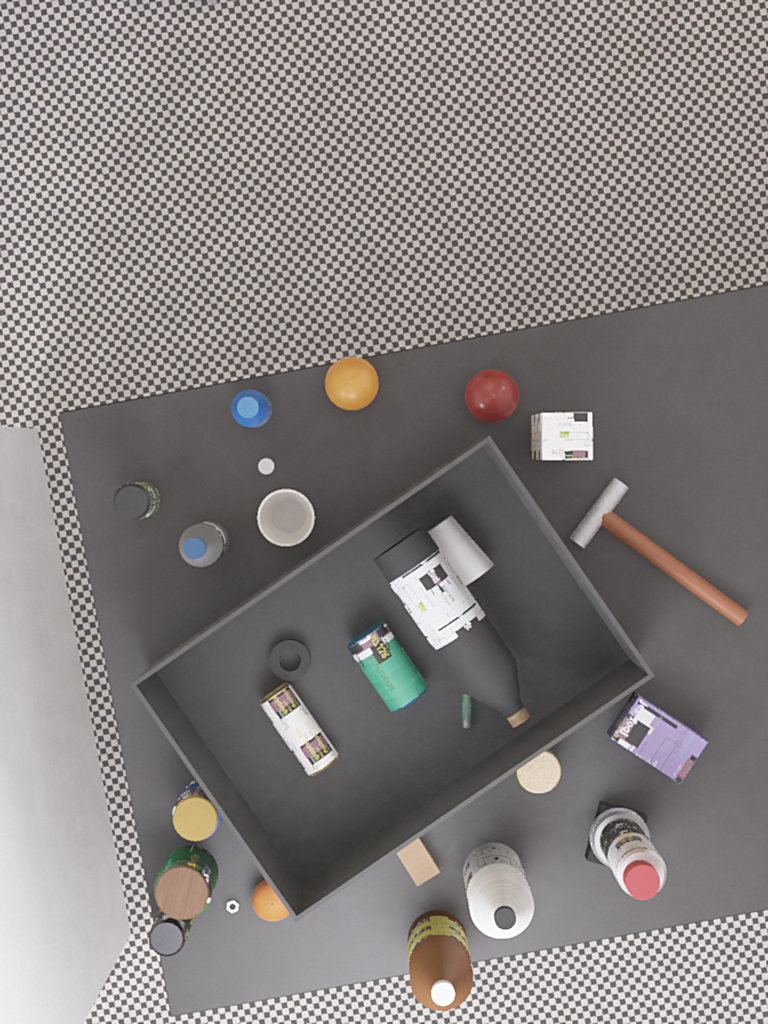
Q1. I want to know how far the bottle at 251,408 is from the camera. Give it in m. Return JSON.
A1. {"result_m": 2.89}

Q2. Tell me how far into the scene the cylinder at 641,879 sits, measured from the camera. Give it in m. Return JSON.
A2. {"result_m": 2.70}

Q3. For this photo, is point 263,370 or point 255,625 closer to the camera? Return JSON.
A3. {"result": "point 255,625"}

